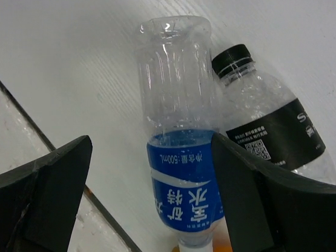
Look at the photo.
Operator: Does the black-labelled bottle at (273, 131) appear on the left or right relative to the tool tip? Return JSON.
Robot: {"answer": "right"}
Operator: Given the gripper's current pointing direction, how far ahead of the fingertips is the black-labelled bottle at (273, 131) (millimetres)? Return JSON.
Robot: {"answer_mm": 13}
